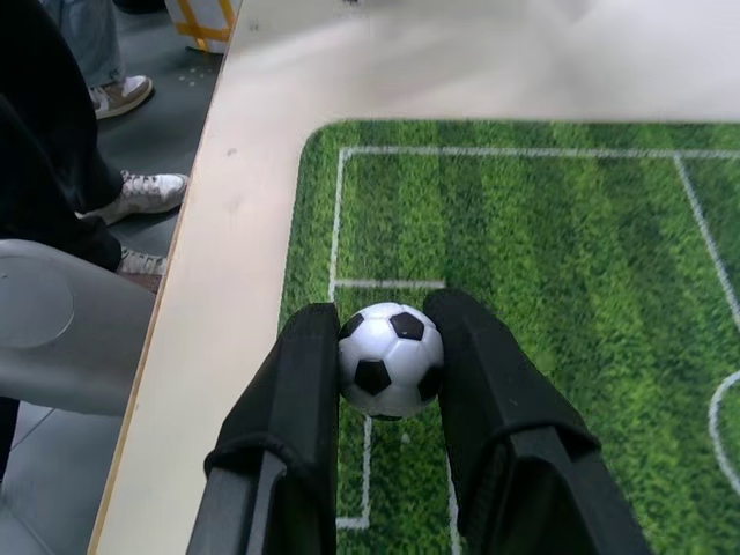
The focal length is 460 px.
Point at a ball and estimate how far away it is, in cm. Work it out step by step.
Position in the image: (390, 357)
Endpoints: (391, 302), (391, 419)
Apparent size = 419 - 302 = 117 px
Actual size ≈ 2.2 cm
Depth = focal length × actual size / apparent size = 460 × 2.2 / 117 = 8.6 cm
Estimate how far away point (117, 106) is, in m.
1.08
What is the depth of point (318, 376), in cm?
6.9
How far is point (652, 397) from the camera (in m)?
0.11
